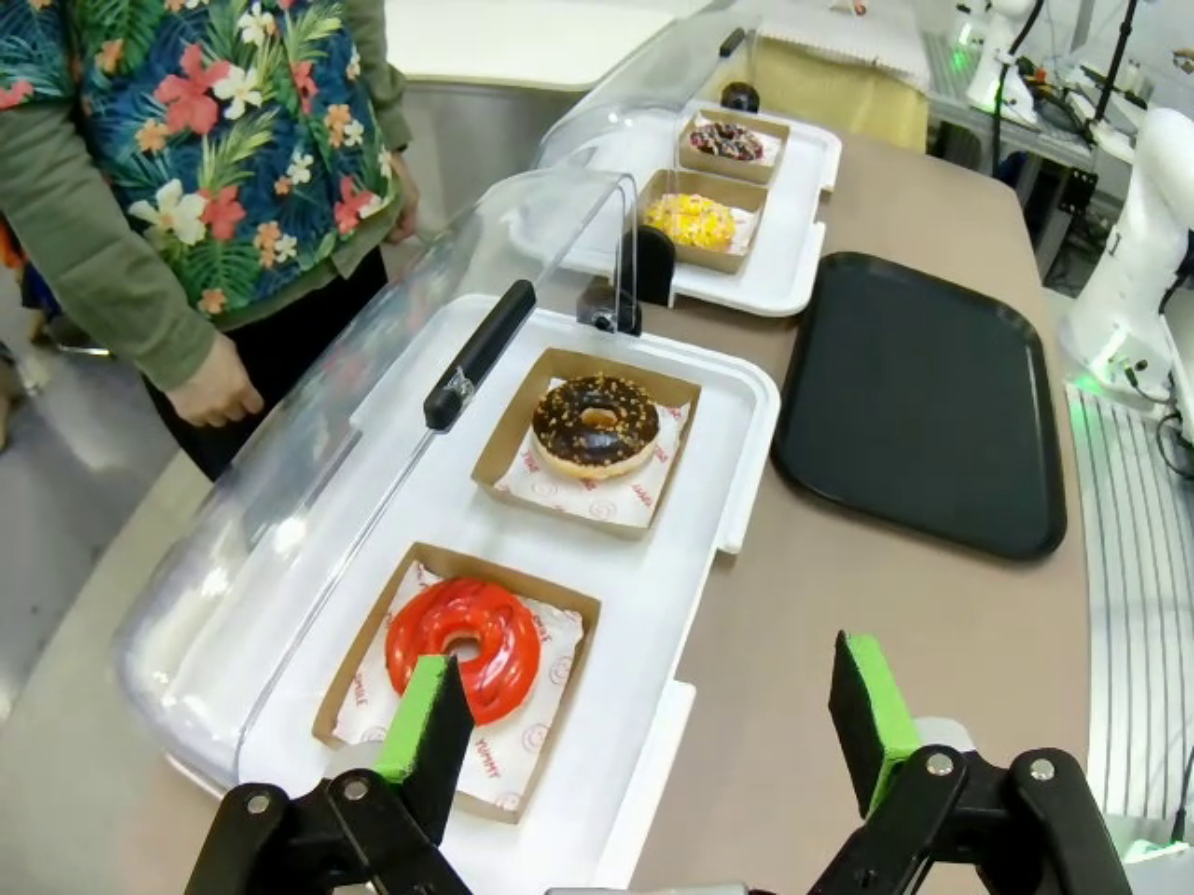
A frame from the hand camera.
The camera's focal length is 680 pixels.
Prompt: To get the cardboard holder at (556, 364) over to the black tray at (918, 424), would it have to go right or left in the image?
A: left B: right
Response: B

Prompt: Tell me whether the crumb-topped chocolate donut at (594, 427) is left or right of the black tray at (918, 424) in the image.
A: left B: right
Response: A

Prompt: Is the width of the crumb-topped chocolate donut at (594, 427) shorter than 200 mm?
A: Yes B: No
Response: A

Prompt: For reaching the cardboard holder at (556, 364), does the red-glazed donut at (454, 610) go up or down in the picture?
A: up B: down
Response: A

